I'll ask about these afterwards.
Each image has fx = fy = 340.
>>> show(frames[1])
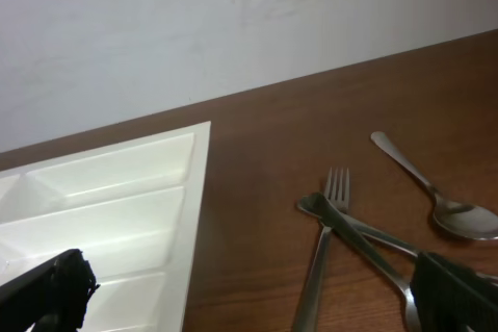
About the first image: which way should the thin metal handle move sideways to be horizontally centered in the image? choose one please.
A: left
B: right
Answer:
A
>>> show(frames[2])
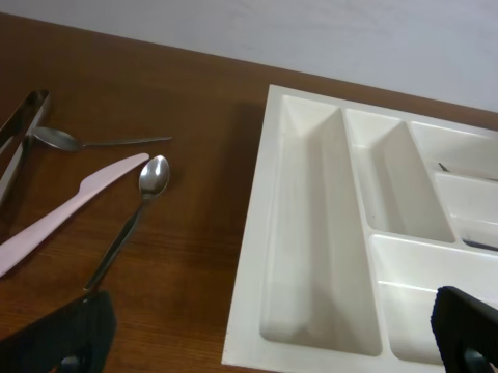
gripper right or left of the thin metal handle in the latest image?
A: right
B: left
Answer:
A
